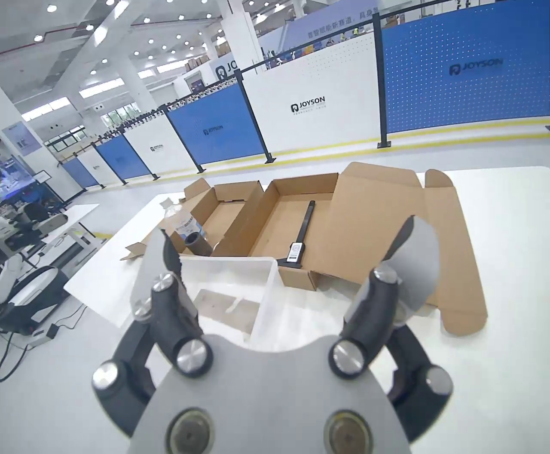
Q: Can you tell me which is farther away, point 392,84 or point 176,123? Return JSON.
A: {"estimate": "point 176,123"}
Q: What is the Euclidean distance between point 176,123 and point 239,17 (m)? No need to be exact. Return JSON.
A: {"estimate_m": 2.0}
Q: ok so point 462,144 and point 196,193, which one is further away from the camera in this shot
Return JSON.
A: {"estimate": "point 462,144"}
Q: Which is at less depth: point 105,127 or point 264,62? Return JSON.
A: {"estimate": "point 264,62"}
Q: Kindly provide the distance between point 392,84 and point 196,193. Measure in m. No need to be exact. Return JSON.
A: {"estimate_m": 2.1}
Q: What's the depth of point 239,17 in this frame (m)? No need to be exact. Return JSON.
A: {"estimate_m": 3.2}
